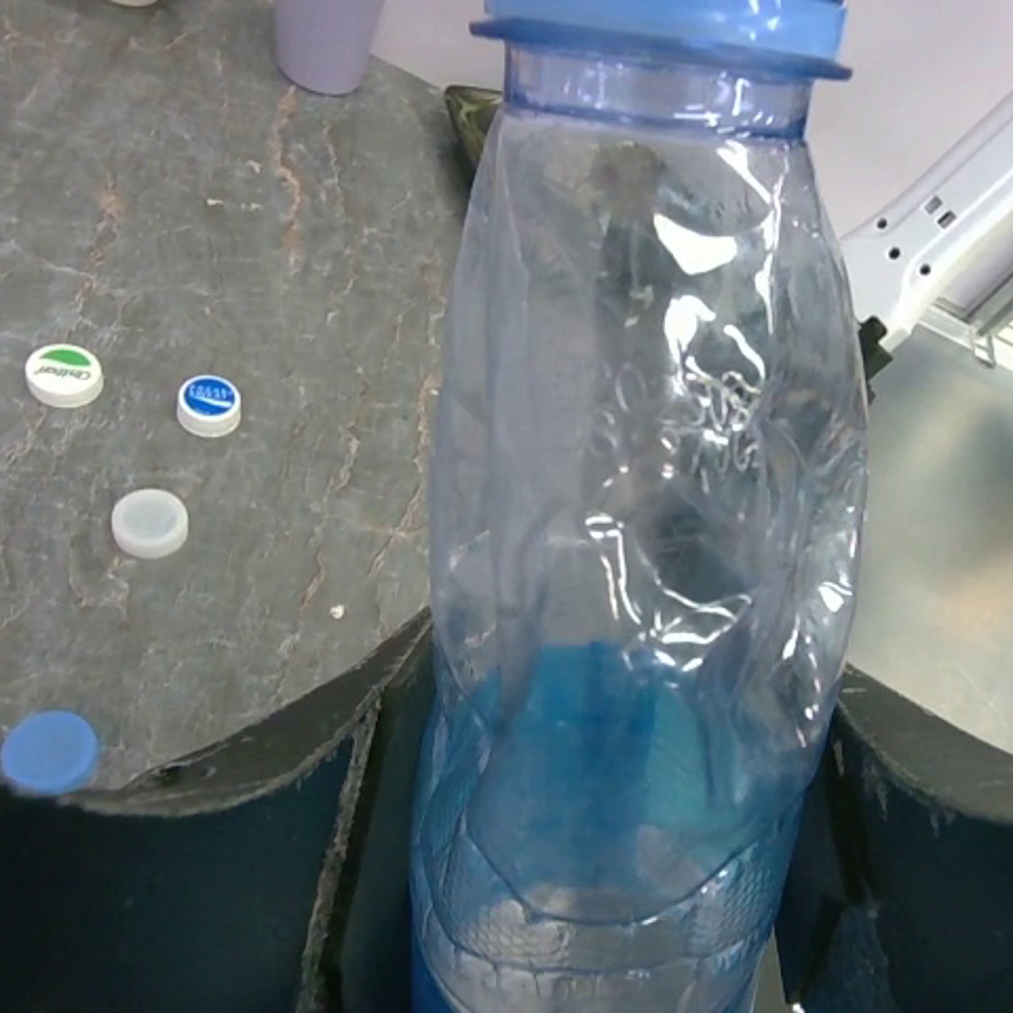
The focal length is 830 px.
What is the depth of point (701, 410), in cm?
7.8
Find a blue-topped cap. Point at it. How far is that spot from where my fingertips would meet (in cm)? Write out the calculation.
Where the fingertips would meet: pixel (606, 612), depth: about 14.9 cm
Blue-topped cap: pixel (794, 36), depth: about 7.1 cm
Ahead = object depth - fingertip depth = 7.1 - 14.9 = -7.8 cm
Right of the fingertips: about 1.7 cm
Down from the fingertips: about -5.9 cm
Distance = sqrt(ahead^2 + right^2 + down^2) = sqrt((-7.8)^2 + 1.7^2 + (-5.9)^2) = 9.9 cm
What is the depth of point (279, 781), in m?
0.071
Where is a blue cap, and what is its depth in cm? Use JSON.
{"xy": [47, 758], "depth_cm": 32.2}
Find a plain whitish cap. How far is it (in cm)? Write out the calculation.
Location: (150, 522)
Opposite edges: (149, 490), (149, 558)
Size in the image = 558 - 490 = 68 px
Real size: about 3.3 cm
Distance from the camera = focal length * real size / size in the image = 830 * 3.3 / 68 = 40.3 cm
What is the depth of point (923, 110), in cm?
67.6
